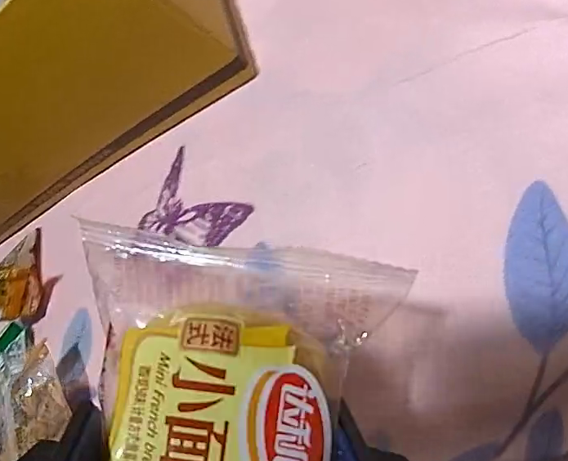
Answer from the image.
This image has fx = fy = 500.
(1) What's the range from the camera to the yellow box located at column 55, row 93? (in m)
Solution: Depth: 0.210 meters.
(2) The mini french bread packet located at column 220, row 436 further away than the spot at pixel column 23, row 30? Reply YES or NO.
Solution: NO
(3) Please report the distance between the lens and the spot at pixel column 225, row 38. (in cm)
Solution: That's 22.2 centimeters.
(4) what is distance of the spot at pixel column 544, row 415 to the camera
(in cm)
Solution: It's 14.5 centimeters away.
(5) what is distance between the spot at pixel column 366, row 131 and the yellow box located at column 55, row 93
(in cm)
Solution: That's roughly 14.0 centimeters.
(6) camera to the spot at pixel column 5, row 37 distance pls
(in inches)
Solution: Its depth is about 6.6 inches.
